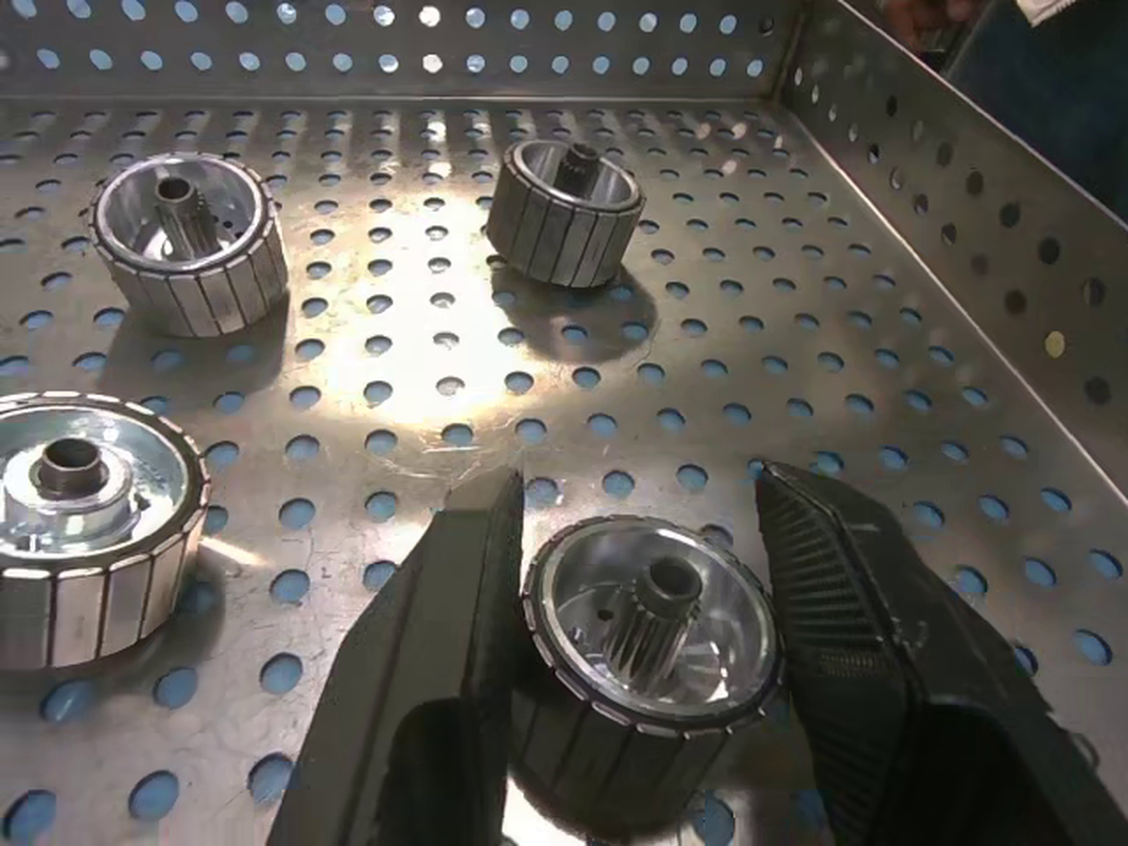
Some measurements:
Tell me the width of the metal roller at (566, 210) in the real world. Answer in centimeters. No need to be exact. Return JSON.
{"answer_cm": 3}

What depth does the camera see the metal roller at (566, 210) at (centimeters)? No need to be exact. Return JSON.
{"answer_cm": 16}

